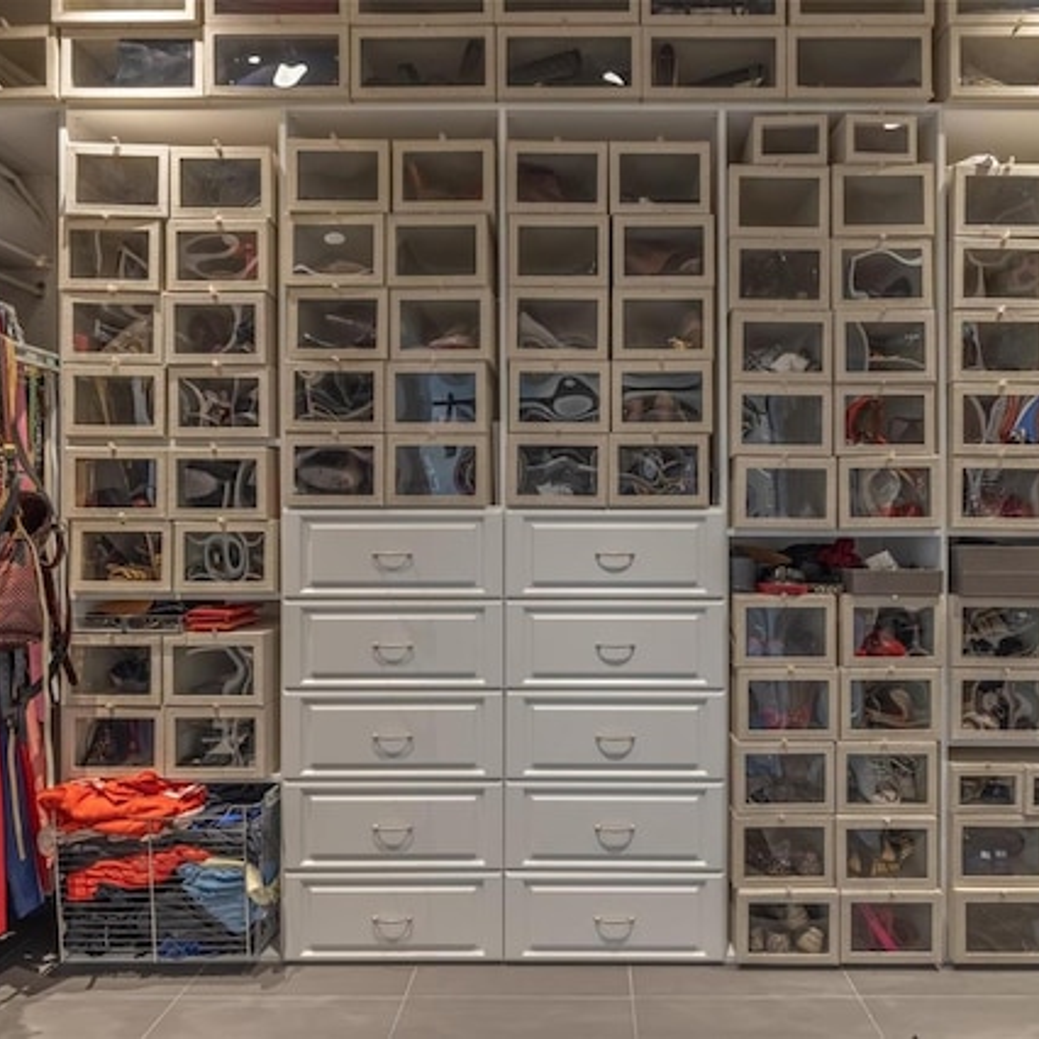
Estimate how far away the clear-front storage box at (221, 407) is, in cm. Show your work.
Edge pixels: (168, 402), (273, 402)
Real size ≈ 27.9 cm
Size in the image = 273 - 168 = 105 px
Focal length ≈ 970 px
Depth = focal length * real size / size in the image = 970 * 27.9 / 105 = 257.7 cm
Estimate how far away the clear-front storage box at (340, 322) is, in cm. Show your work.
Edge pixels: (282, 322), (387, 322)
Real size ≈ 27.9 cm
Size in the image = 387 - 282 = 105 px
Depth = focal length * real size / size in the image = 970 * 27.9 / 105 = 257.7 cm
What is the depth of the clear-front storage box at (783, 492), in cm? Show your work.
Edge pixels: (729, 494), (835, 493)
Real size ≈ 28.0 cm
Size in the image = sqrt((835 - 729)^2 + (494 - 493)^2) = 106 px
Depth = focal length * real size / size in the image = 970 * 28.0 / 106 = 256.2 cm
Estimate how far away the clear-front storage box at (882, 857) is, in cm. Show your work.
Edge pixels: (837, 851), (938, 851)
Real size ≈ 26.6 cm
Size in the image = 938 - 837 = 101 px
Depth = focal length * real size / size in the image = 970 * 26.6 / 101 = 255.5 cm
